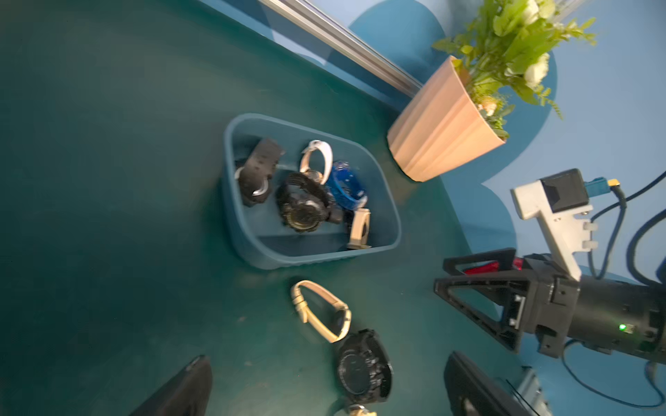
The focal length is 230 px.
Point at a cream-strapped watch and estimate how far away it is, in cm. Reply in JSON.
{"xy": [304, 311], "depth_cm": 25.7}
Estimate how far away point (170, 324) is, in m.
0.195
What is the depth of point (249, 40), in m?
0.388
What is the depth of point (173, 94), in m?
0.272
